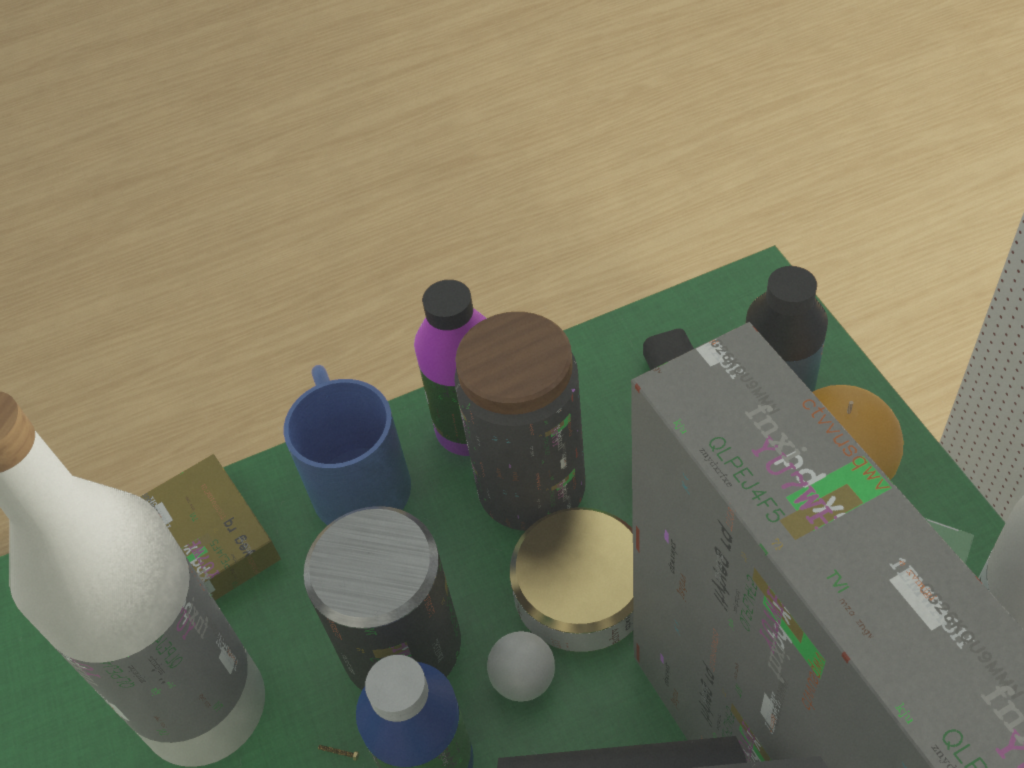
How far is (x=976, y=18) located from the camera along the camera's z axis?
2000 millimetres

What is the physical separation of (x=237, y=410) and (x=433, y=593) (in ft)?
3.476

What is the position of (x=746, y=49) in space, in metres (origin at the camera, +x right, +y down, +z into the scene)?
(0.402, -0.573, 2.004)

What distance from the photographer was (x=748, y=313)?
2.470ft

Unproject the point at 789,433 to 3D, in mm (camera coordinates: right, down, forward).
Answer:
(109, 19, 459)

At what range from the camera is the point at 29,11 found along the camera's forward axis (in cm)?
225.9

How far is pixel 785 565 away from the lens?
42.5 cm

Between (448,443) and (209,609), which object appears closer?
(209,609)

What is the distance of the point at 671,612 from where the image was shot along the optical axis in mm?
583

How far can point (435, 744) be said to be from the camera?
0.600m

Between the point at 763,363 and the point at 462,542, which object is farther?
the point at 462,542

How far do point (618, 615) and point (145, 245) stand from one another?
1371mm

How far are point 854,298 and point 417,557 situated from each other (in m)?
1.175

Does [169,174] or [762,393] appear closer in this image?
[762,393]

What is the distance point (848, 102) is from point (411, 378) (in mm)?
862

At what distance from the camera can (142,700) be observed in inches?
23.91

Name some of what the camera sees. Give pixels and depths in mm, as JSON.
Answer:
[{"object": "jar", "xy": [521, 417], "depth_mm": 660}, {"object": "mug", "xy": [344, 436], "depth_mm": 794}]

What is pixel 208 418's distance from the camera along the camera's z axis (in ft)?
5.343
